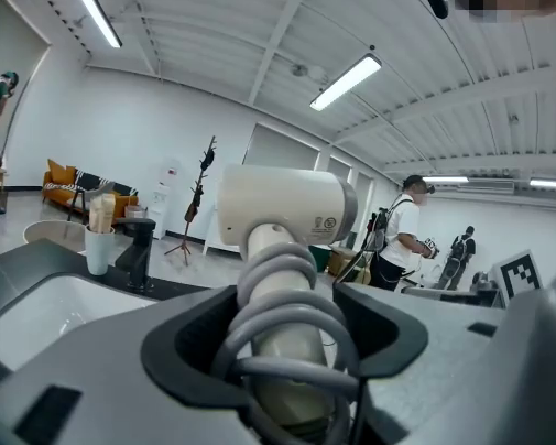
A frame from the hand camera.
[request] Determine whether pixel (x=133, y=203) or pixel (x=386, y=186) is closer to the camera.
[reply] pixel (x=133, y=203)
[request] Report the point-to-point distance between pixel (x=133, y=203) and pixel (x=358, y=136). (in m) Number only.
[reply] 4.19
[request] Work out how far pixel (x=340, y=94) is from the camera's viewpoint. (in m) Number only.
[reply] 1.57
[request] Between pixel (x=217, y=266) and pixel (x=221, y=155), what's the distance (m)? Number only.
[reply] 1.94
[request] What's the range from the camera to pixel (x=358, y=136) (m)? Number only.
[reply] 2.68
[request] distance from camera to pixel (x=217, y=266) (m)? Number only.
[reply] 2.34
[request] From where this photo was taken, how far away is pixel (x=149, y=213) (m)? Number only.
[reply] 2.28
